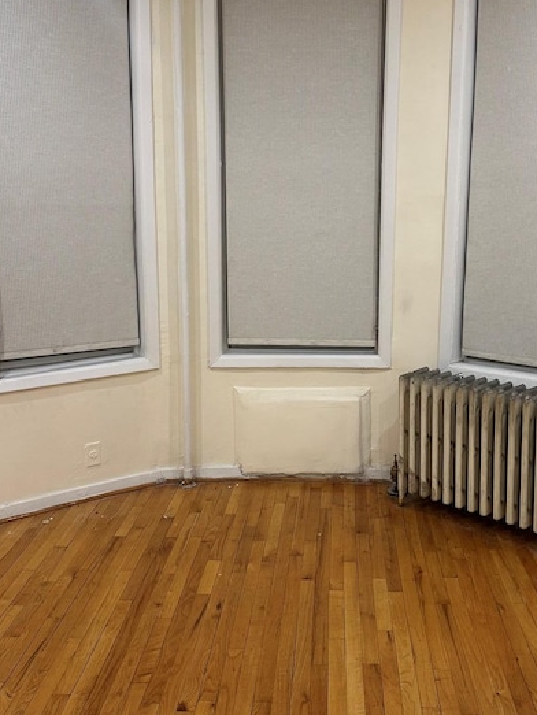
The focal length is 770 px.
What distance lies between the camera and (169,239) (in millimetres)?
3991

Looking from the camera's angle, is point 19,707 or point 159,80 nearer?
point 19,707

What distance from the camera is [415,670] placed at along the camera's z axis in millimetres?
2581

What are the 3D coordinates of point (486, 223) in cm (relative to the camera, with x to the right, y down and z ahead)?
(107, -65, 372)

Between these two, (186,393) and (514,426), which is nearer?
(514,426)

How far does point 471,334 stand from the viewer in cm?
387

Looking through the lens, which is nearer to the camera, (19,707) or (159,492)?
(19,707)

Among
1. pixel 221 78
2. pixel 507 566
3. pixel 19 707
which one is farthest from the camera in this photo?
pixel 221 78

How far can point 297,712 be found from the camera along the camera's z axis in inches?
94.5

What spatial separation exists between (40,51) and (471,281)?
2.32m

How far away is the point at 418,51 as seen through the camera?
3693 mm

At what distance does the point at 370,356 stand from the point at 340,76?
4.71ft

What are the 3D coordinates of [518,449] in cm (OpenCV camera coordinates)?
(111, 41, 342)

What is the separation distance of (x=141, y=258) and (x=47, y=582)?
1624mm

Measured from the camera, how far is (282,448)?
4.11 metres

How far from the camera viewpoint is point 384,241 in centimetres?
390

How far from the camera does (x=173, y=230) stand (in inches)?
157

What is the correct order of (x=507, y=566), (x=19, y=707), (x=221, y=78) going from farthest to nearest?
(x=221, y=78)
(x=507, y=566)
(x=19, y=707)

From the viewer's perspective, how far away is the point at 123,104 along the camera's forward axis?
12.5 feet

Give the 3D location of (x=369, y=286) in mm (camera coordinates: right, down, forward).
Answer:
(527, -370, 4010)

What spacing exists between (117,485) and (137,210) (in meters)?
1.42

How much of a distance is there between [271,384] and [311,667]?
1.74m

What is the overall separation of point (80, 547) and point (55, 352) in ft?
3.10
